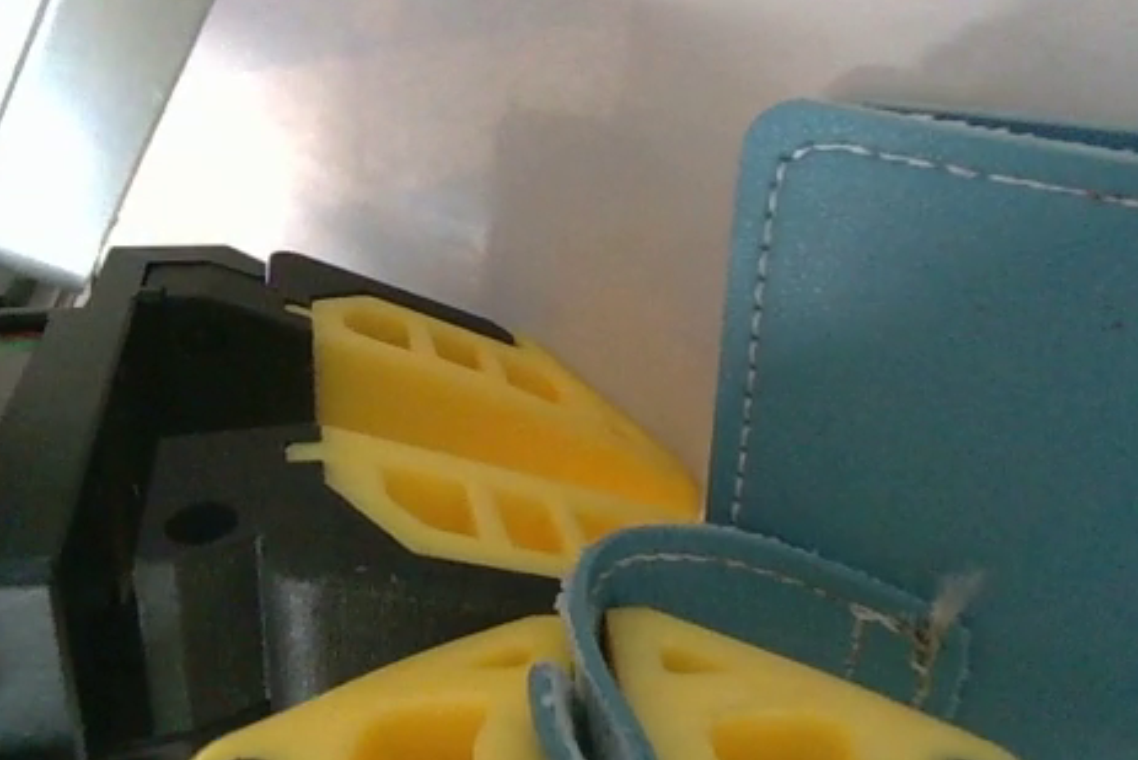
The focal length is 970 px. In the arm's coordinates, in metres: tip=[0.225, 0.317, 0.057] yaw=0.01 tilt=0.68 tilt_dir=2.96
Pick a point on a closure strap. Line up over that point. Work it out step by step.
Closure strap: pixel (792, 598)
Going straight down, the gripper lands at: (662, 603)
Offset right in the picture ≈ 0.010 m
Offset up in the picture ≈ 0.000 m
Picture right, in the arm's axes = (cos(yaw), sin(yaw)) = (cos(0.01), sin(0.01)) = (1.000, 0.010)
Picture up, in the arm's axes = (-sin(yaw), cos(yaw)) = (-0.010, 1.000)
Move = offset right · picture right + offset up · picture up = 0.010 · (1.000, 0.010) + 0.000 · (-0.010, 1.000) = (0.010, 0.000) m
New position = tip + move = (0.225, 0.317) + (0.010, 0.000) = (0.235, 0.317) m
Length of the move = √(0.010² + 0.000²) = 0.010 m
Lined up before moving (within 0.02 m)? 0.010 < 0.02, so yes
